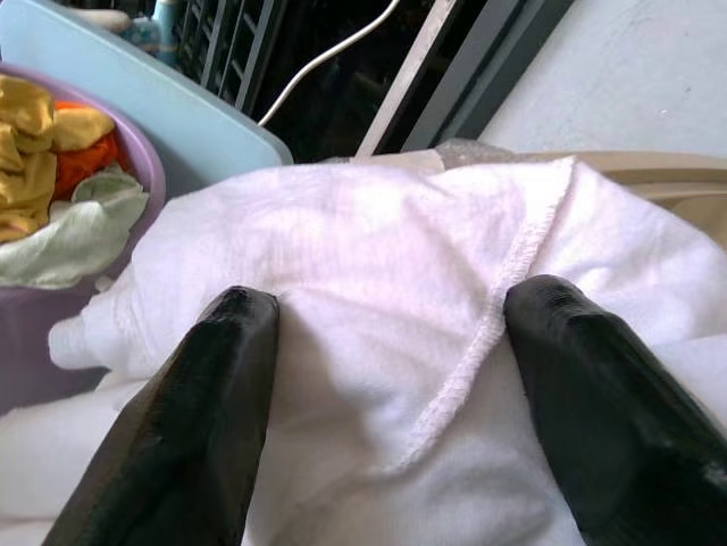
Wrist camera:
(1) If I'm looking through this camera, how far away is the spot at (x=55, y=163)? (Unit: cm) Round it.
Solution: ~36 centimeters.
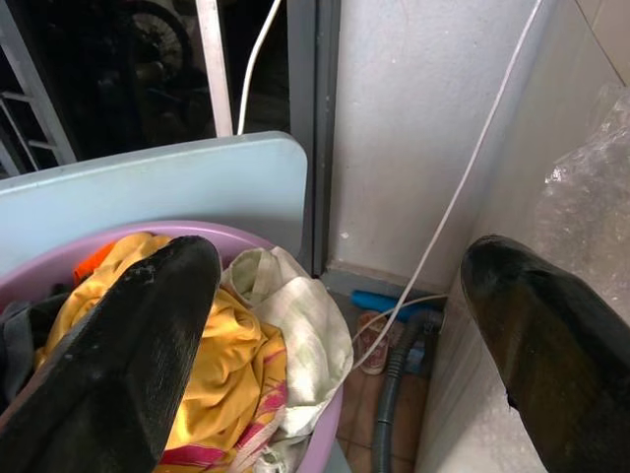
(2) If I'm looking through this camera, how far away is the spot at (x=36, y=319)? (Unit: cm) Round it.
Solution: ~26 centimeters.
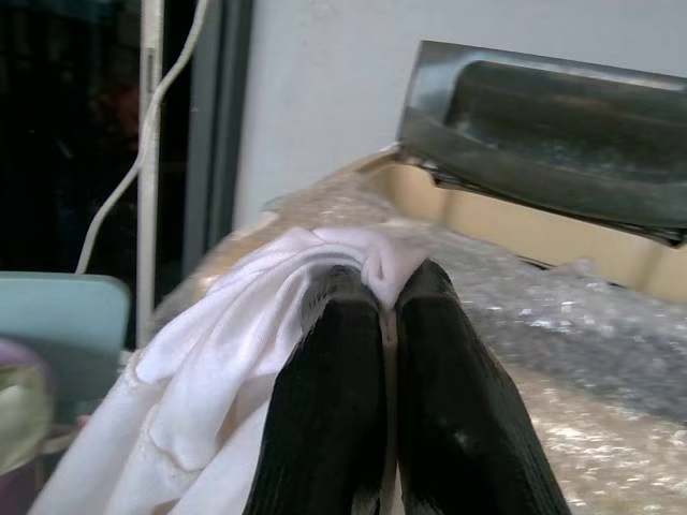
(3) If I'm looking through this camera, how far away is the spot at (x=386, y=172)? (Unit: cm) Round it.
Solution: ~50 centimeters.
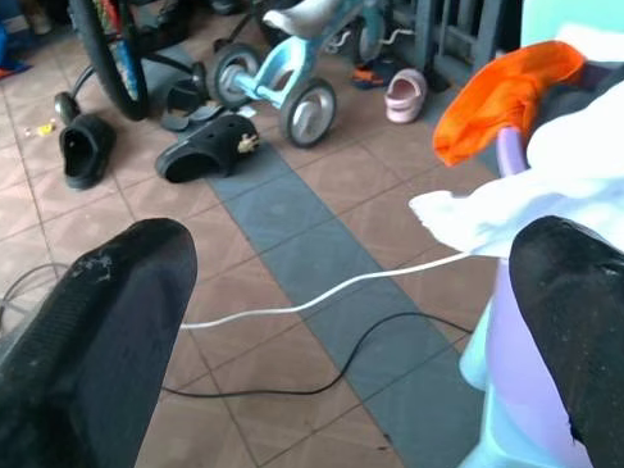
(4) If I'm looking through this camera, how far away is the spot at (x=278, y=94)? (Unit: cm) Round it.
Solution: ~126 centimeters.
